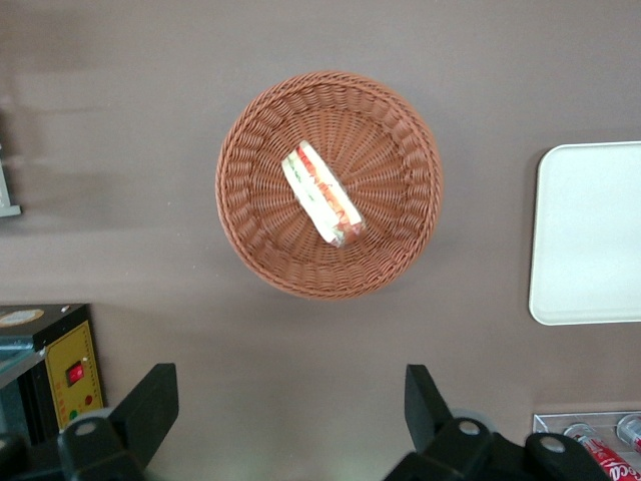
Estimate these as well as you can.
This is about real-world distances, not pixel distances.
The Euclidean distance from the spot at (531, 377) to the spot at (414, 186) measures 36.7 centimeters.
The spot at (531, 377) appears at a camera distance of 61.6 centimeters.
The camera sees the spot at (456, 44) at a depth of 51.6 centimeters.
